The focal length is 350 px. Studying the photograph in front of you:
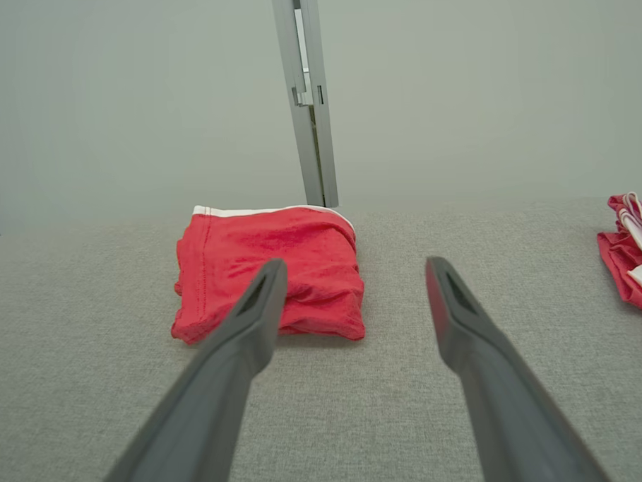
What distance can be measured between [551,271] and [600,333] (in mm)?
77

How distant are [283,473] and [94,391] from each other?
15.7 cm

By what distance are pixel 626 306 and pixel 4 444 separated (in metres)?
0.459

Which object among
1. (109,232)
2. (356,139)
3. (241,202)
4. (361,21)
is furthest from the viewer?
(241,202)

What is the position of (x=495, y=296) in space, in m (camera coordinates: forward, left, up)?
(0.281, -0.146, -0.046)

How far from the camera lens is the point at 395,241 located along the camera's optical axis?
0.376 meters

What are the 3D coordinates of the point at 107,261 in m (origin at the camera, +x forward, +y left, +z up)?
(0.424, 0.250, -0.024)

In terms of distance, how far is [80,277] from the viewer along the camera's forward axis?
0.400 m

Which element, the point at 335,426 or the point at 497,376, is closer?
the point at 497,376

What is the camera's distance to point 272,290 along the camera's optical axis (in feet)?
0.318

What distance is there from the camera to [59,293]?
1.238ft

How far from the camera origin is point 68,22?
28.41 inches

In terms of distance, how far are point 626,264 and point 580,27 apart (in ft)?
1.663

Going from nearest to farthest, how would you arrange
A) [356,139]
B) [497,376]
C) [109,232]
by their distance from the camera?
[497,376], [109,232], [356,139]

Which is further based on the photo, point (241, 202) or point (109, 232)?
point (241, 202)

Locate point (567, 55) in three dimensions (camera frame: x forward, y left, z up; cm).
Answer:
(57.9, -43.6, 32.9)

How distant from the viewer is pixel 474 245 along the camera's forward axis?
1.160ft

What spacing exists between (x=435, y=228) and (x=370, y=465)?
267mm

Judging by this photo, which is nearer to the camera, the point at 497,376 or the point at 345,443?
the point at 497,376

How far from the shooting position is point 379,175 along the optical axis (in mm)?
759

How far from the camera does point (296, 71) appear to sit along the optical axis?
69.0 cm

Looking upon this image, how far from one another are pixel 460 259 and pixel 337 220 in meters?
0.125

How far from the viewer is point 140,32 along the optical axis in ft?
2.315
